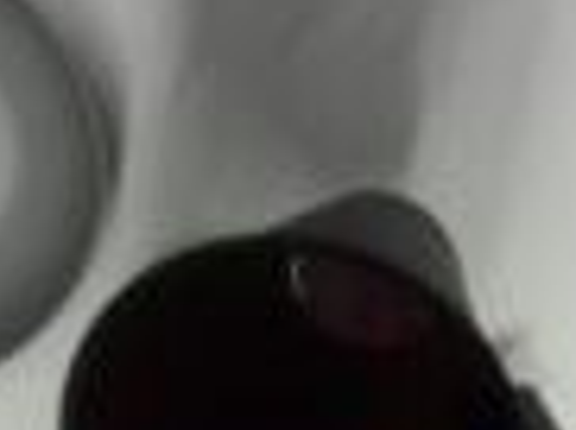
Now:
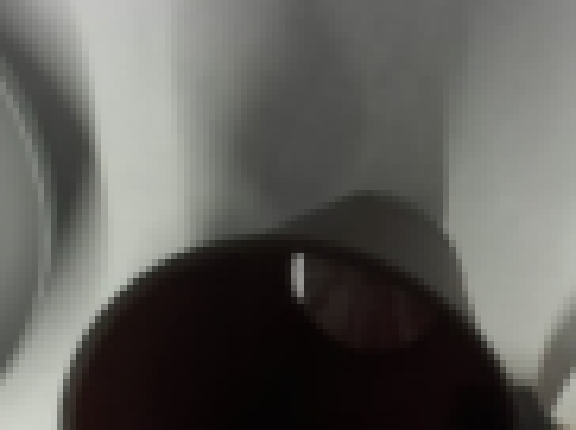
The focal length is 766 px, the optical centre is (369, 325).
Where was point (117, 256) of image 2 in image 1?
[120, 262]
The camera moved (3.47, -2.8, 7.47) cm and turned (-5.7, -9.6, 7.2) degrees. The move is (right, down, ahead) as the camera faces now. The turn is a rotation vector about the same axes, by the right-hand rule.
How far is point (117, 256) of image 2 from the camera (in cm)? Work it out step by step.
Match in image 1: (120, 262)
Lens distortion: small
Corrected for the turn = (120, 262) rotated by (5.7, 9.6, -7.2) degrees = (243, 212)
Parallax in x = 243 - 117 = 126 px
Pixels from centre = 243 - 369 = -126 px
Depth = (focal length * move right - pixels from centre * move ahead) / parallax = (766 * 3.47 - (-126) * 7.47) / 126 = (2658.02 - (-941.22)) / 126 = 3599.24 / 126 = 28.6 cm
